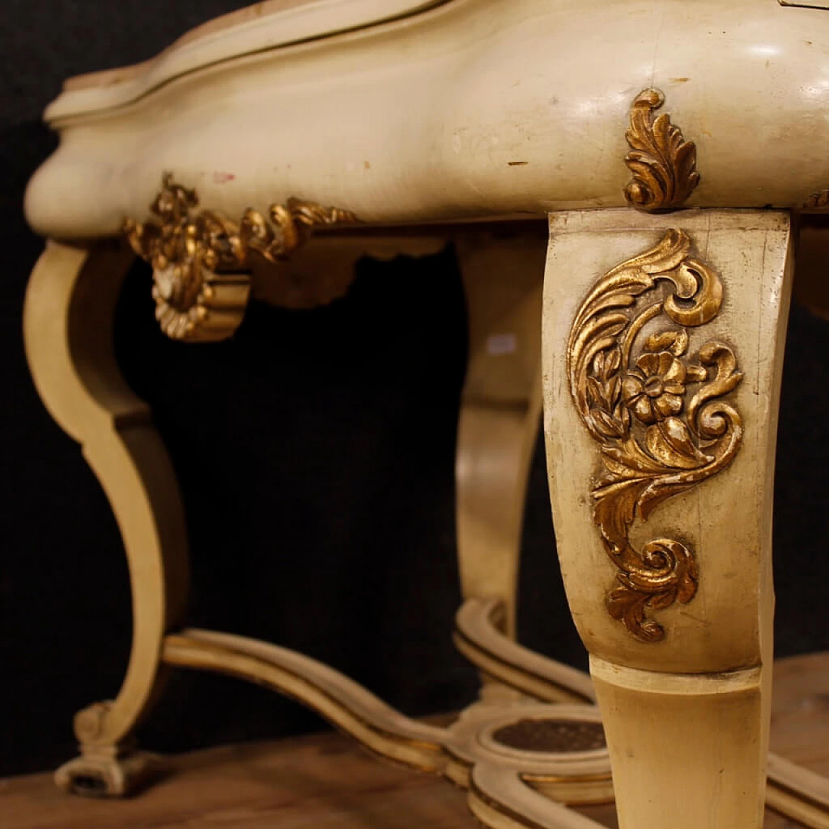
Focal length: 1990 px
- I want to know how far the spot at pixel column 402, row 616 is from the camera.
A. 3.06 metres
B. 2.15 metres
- B
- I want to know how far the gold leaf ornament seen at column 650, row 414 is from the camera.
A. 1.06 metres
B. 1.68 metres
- A
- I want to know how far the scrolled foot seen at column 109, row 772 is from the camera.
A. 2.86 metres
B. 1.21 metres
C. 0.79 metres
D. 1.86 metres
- D
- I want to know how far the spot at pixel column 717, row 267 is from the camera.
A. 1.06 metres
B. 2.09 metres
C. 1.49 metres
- A
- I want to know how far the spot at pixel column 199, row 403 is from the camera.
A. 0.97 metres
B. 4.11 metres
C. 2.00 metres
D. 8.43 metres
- C
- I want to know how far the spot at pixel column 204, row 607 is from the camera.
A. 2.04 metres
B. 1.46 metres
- A
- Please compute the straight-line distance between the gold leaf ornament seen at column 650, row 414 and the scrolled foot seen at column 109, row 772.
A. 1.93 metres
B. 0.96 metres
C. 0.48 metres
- B
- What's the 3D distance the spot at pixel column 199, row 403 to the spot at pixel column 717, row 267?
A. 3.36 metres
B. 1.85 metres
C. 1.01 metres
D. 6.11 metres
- C
